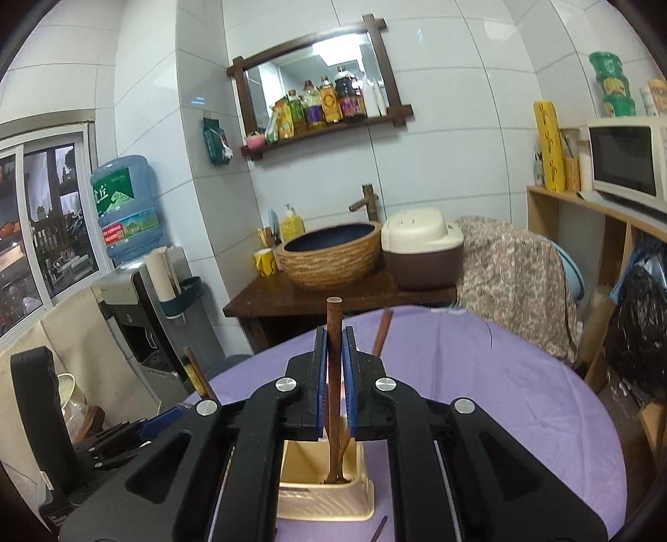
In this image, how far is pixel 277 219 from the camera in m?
1.193

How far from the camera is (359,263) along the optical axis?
2.577 feet

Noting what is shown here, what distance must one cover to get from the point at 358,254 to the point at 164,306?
67.4cm

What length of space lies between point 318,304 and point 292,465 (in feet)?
1.907

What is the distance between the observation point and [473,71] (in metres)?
0.737

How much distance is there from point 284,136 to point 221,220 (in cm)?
43.4

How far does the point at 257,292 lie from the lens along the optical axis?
0.956 meters

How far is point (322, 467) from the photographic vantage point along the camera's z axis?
226mm

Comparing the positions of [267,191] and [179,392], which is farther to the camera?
[267,191]

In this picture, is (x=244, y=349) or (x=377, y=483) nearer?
(x=377, y=483)

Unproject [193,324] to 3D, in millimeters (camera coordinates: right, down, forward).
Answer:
(-568, 221, 915)

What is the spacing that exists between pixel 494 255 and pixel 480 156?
1.788ft

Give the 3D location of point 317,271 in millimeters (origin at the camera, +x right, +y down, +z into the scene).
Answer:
(-50, 6, 775)

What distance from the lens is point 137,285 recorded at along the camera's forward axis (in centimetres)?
67.0

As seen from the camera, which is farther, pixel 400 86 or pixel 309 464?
pixel 400 86

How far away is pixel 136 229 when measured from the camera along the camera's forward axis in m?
0.707

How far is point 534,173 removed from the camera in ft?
2.734
